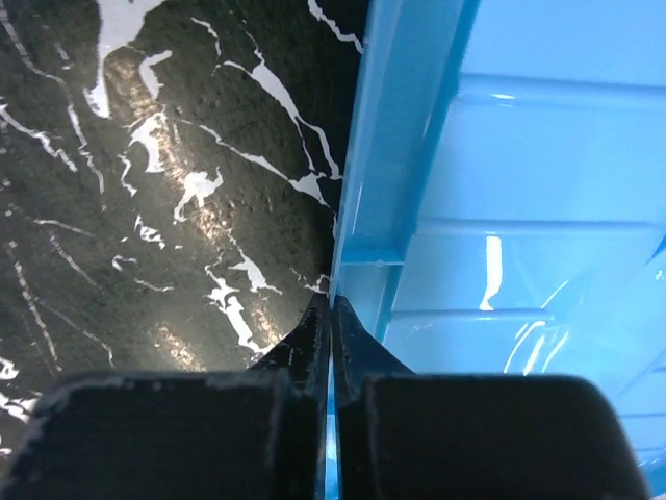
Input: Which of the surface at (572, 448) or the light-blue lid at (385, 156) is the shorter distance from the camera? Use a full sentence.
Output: Of the light-blue lid at (385, 156) and the surface at (572, 448), the one nearer the lens is the surface at (572, 448).
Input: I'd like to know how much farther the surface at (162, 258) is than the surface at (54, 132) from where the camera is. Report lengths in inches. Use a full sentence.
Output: Behind the surface at (54, 132), at a greater camera distance, sits the surface at (162, 258), by 1.2in.
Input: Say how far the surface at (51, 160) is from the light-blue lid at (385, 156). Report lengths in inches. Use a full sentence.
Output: From the surface at (51, 160) to the light-blue lid at (385, 156) it is 3.9in.
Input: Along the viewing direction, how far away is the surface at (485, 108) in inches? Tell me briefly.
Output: The depth at the surface at (485, 108) is 4.5in.
